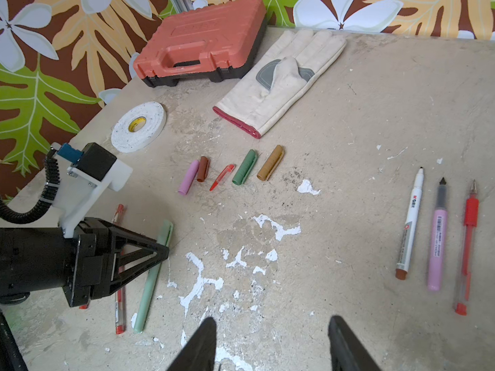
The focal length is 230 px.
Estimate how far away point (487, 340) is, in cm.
19.6
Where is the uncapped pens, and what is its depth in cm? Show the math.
Pixel: (467, 244)
Endpoints: (459, 315), (475, 182)
Size in pixels = sqrt((475 - 459)^2 + (315 - 182)^2) = 134 px
Actual size ≈ 13.6 cm
Distance from the camera = focal length * actual size / size in pixels = 230 * 13.6 / 134 = 23.3 cm
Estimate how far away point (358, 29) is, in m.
0.464
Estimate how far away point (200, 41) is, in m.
0.452
